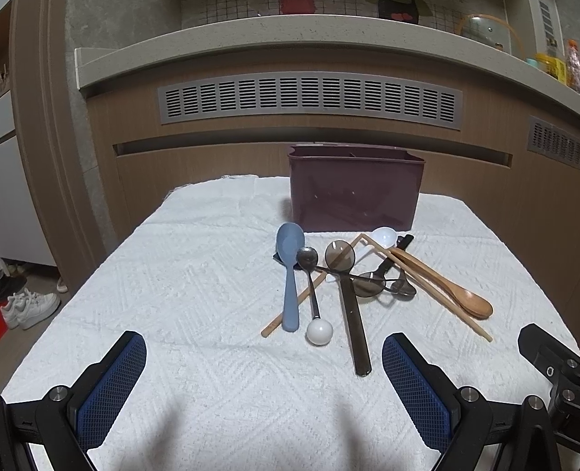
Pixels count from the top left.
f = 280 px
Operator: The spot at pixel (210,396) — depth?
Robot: Approx. 0.171 m.
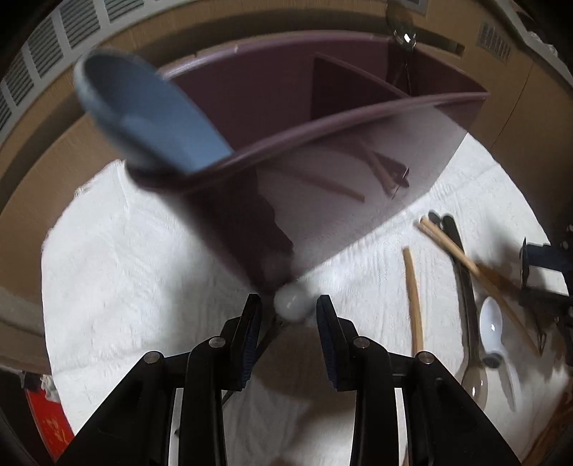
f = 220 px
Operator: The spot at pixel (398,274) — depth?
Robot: Approx. 0.130 m.
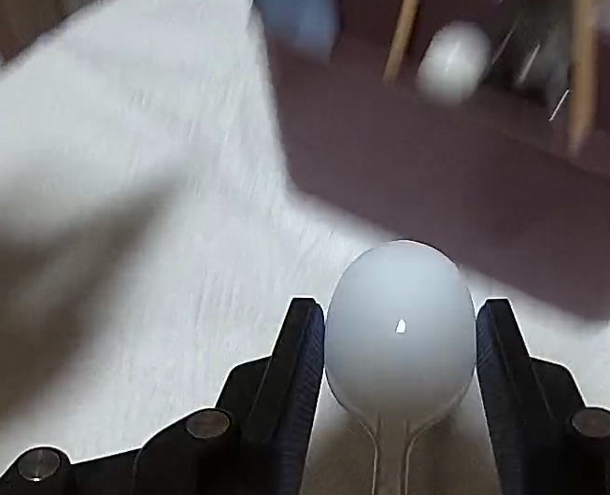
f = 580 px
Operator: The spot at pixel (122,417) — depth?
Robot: Approx. 0.229 m.
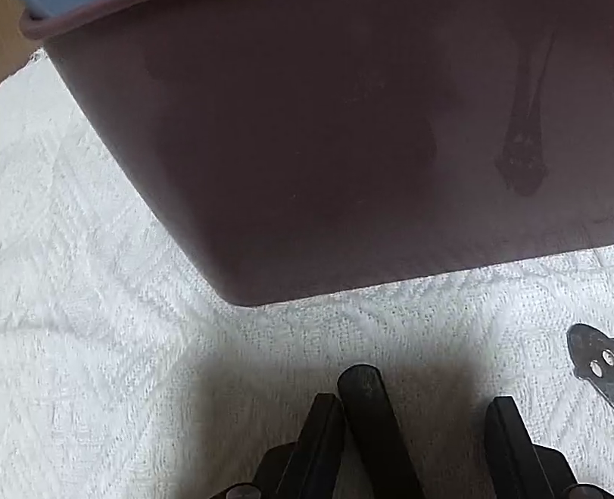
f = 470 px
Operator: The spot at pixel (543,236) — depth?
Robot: Approx. 0.121 m.
